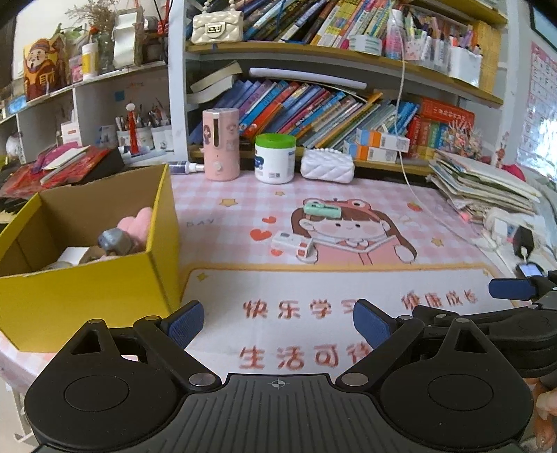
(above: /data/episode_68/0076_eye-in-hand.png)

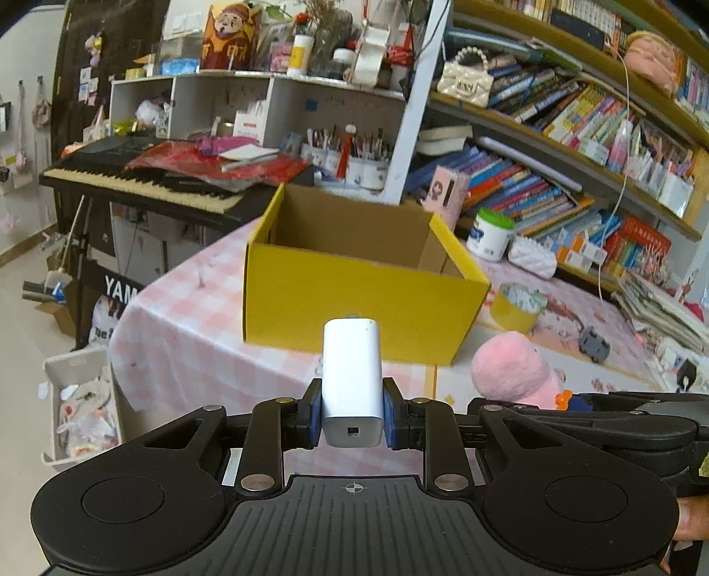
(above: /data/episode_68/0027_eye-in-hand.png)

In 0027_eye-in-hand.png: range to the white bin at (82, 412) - 790mm
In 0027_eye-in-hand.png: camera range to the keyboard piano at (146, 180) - 660mm
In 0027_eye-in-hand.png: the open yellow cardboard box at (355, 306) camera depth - 319mm
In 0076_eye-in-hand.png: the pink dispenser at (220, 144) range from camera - 531mm
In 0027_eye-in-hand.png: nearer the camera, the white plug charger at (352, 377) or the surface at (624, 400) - The white plug charger at (352, 377)
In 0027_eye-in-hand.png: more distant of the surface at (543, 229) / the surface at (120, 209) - The surface at (120, 209)
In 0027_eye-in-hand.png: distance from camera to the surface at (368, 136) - 978mm
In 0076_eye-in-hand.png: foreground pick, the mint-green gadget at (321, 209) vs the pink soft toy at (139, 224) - The pink soft toy
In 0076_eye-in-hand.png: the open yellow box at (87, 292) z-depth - 170mm
